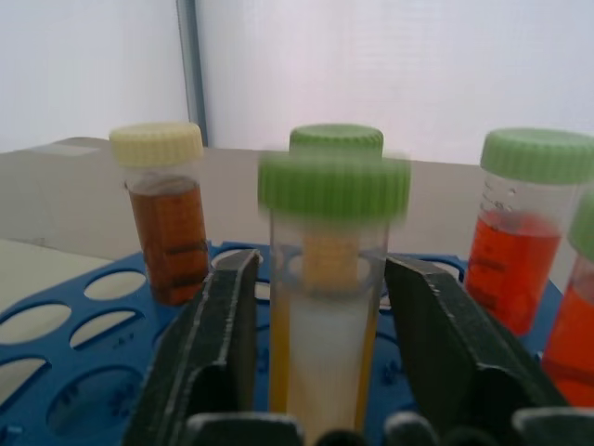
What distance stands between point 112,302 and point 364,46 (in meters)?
0.73

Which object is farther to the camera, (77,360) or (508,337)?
(77,360)

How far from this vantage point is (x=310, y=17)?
75.5cm

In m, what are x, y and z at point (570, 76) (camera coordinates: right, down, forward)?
(0.477, -0.250, 0.623)

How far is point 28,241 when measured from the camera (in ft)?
0.97

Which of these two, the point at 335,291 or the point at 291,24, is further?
the point at 291,24

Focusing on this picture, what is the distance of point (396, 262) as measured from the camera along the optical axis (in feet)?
0.30

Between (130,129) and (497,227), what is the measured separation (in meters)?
0.14

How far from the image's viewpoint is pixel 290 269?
0.08 meters

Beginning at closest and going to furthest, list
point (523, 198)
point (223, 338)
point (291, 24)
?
point (223, 338) → point (523, 198) → point (291, 24)

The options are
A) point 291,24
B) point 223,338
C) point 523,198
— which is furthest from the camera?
point 291,24

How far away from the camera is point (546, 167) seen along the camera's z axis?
10.5 cm

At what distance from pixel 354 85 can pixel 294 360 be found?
763 mm

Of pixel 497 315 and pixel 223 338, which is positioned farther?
pixel 497 315

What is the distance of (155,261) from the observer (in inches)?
5.72

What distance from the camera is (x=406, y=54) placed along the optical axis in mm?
713

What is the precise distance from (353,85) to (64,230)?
2.064ft

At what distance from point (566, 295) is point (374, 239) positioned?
0.07 m

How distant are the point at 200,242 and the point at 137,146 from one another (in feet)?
0.15

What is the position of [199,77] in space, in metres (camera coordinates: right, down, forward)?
(-0.219, -0.340, 0.857)

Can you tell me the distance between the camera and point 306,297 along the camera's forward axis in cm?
8.0

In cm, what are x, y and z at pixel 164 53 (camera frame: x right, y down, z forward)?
(-29.4, -39.0, 84.1)

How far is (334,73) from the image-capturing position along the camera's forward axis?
0.77m
